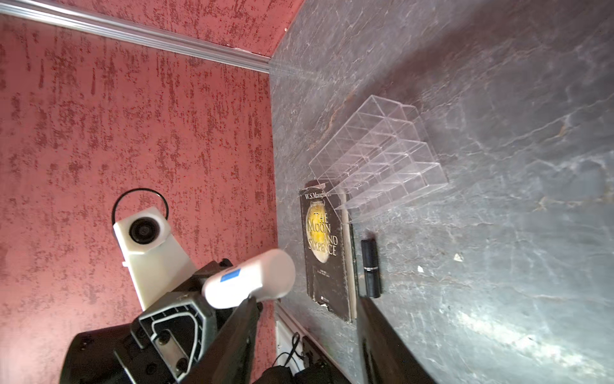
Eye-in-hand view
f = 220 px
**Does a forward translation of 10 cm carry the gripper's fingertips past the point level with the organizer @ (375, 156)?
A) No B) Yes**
A) No

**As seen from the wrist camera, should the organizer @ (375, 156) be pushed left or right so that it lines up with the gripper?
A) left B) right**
A) left

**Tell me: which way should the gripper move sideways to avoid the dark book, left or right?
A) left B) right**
A) left

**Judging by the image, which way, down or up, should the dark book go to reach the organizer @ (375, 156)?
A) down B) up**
B) up

